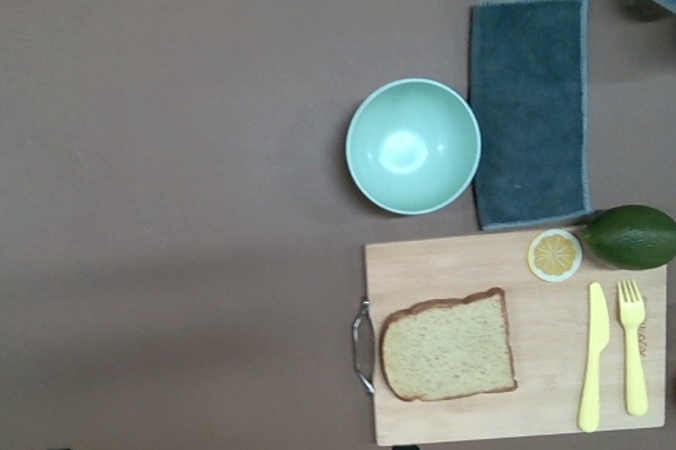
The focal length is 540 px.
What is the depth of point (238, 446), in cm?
63.4
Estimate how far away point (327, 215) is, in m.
0.595
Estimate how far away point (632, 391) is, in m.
0.599
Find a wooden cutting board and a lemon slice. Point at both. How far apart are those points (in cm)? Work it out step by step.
Wooden cutting board: at (407, 272), depth ≈ 59.0 cm
Lemon slice: at (554, 251), depth ≈ 58.0 cm
Difference in the image plane ≈ 16.0 cm
Depth difference = 59.0 - 58.0 = 1.0 cm
Distance = sqrt(difference in the image plane^2 + depth difference^2) = sqrt(16.0^2 + 1.0^2) = 16.0 cm
